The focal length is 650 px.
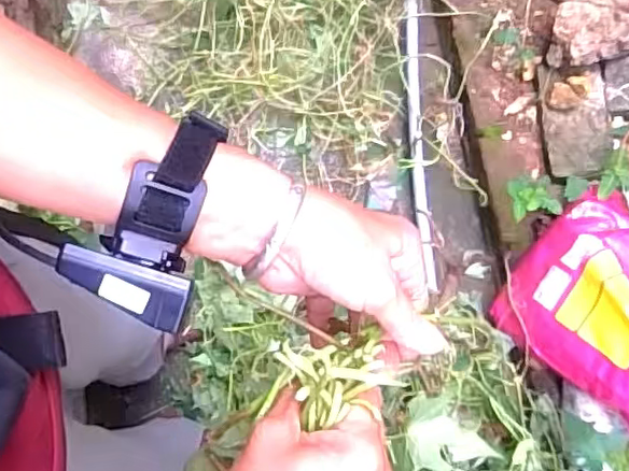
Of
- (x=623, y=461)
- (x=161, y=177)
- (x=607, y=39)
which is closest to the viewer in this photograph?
(x=161, y=177)

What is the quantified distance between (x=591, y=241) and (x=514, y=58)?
0.404m

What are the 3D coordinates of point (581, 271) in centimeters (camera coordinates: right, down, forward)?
(43.7, 5.9, 108.2)

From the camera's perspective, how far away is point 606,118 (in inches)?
47.69

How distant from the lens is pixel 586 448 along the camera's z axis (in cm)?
103.8

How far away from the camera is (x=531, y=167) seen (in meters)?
1.224

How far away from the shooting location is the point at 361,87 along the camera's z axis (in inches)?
52.20

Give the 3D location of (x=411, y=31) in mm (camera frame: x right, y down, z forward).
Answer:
(198, -416, 1328)

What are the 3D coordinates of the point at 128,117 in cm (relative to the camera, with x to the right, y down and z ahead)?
(-8.7, -5.5, 30.2)

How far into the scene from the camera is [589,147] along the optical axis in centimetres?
119.1

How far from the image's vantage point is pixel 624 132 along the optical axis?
1200 millimetres

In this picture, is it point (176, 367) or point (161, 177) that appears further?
point (176, 367)

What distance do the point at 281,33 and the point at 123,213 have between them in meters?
1.082

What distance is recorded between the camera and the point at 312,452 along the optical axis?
32.2 centimetres

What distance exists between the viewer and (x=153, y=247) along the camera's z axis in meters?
0.327

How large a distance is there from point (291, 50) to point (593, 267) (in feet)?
2.324

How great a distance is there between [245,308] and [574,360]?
1.823 feet

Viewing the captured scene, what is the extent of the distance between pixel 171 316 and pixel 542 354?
3.052 feet

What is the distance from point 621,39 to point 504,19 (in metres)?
0.225

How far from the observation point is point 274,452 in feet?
1.065

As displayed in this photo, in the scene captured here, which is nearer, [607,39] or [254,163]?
[254,163]

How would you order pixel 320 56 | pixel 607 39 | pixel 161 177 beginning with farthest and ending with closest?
pixel 320 56, pixel 607 39, pixel 161 177

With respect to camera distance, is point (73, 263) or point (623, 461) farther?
point (623, 461)
